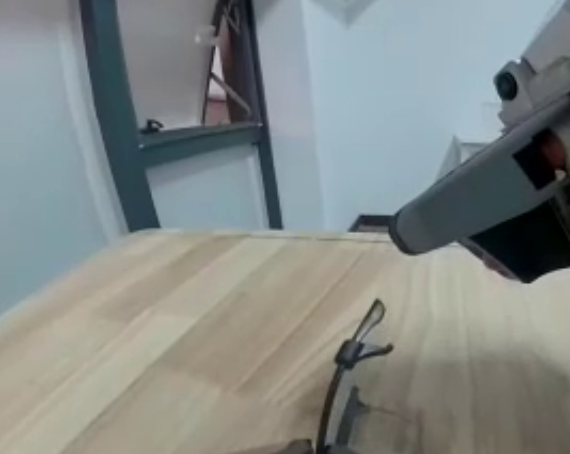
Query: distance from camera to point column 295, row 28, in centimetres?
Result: ~152.3 centimetres
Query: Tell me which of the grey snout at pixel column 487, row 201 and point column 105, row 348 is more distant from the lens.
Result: Point column 105, row 348
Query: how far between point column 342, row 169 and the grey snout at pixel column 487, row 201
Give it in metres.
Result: ~2.005 metres
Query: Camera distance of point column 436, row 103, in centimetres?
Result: ~216.5 centimetres
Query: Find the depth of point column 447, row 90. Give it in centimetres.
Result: ~211.1 centimetres
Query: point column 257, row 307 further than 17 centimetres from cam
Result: Yes
